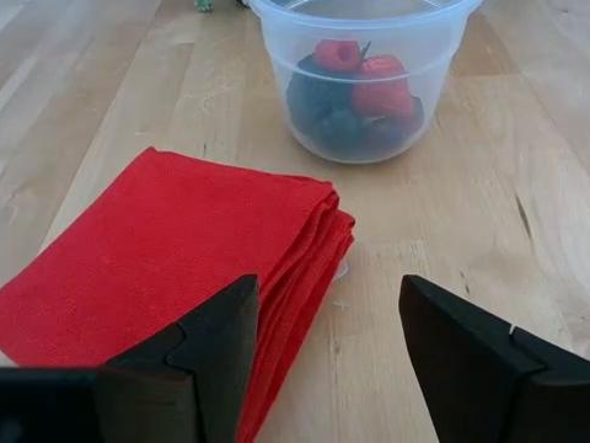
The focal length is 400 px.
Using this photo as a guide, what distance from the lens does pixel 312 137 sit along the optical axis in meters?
0.214

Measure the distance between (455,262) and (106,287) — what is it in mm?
146

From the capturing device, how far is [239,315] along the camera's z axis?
0.269 feet

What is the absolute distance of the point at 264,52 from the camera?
309 millimetres

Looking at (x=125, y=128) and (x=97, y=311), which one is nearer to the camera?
(x=97, y=311)

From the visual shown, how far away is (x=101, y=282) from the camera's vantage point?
148mm

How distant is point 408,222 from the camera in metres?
0.195

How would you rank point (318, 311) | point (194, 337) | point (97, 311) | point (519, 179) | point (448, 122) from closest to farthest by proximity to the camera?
point (194, 337) → point (97, 311) → point (318, 311) → point (519, 179) → point (448, 122)

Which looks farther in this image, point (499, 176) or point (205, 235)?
point (499, 176)

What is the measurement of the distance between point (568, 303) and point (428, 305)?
0.374 feet

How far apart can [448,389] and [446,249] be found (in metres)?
0.113

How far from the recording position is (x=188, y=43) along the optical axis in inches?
12.86

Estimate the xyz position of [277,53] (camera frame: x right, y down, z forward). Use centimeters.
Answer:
(-0.8, -7.7, 18.2)

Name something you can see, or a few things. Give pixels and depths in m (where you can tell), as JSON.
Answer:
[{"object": "folded red cloth", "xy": [165, 273], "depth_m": 0.146}, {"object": "round clear tupperware", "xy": [360, 75]}]

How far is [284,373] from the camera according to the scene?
137 mm

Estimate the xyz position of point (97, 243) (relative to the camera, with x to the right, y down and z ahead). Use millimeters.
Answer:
(-80, 9, 160)

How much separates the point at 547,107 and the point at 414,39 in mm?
146

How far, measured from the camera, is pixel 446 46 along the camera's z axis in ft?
0.549
